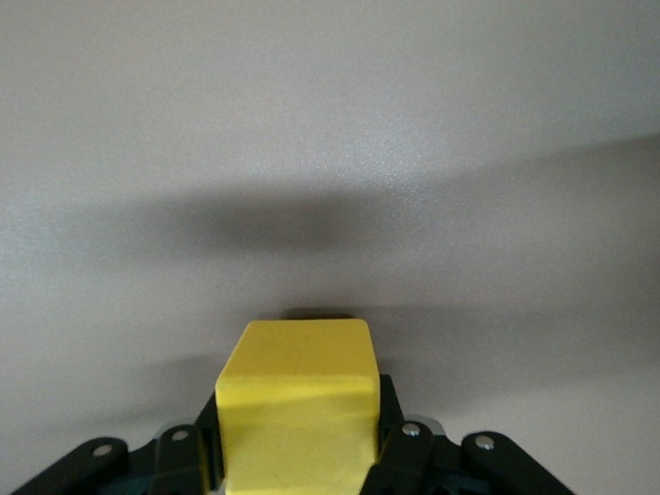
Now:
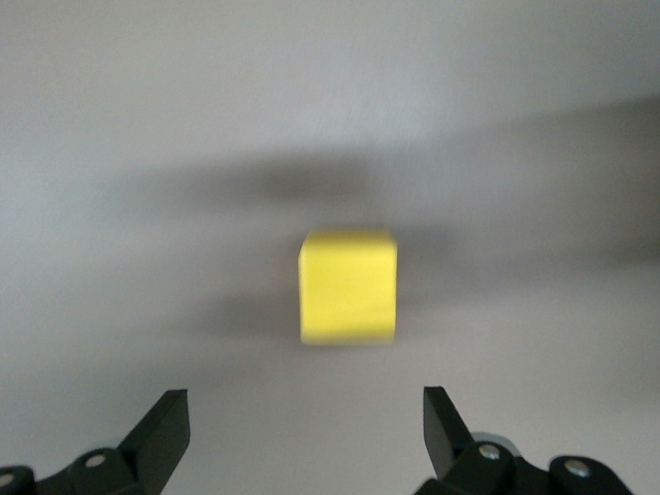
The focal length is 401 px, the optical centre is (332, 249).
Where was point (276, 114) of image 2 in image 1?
[201, 159]
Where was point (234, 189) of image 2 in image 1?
[144, 262]
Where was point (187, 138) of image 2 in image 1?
[77, 193]
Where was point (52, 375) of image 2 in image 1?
out of view
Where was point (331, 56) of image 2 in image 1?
[274, 80]
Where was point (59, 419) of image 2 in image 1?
out of view
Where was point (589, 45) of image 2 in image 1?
[623, 61]
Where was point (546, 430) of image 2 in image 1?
out of view
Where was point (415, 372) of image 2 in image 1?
out of view
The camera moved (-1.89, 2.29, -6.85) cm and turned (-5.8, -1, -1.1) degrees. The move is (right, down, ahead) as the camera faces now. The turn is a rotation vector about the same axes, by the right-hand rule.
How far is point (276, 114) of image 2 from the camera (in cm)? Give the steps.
Match in image 1: (201, 159)
Lens distortion: small
Without the rotation = (201, 159) rotated by (5.8, 1, 1.1) degrees = (207, 113)
Shift in x = 207 - 276 = -69 px
Pixels from centre = 207 - 332 = -125 px
Depth = (focal length × move right - pixels from centre × move ahead) / shift = (401 × (-1.89) - (-125) × (-6.85)) / (-69) = (-757.89 - 856.25) / (-69) = -1614.14 / (-69) = 23.4 cm
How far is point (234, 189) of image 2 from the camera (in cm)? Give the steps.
Match in image 1: (144, 262)
Lens distortion: small
Without the rotation = (144, 262) rotated by (5.8, 1, 1.1) degrees = (152, 218)
Shift in x = 152 - 234 = -82 px
Pixels from centre = 152 - 332 = -180 px
Depth = (focal length × move right - pixels from centre × move ahead) / shift = (401 × (-1.89) - (-180) × (-6.85)) / (-82) = (-757.89 - 1233) / (-82) = -1990.89 / (-82) = 24.3 cm
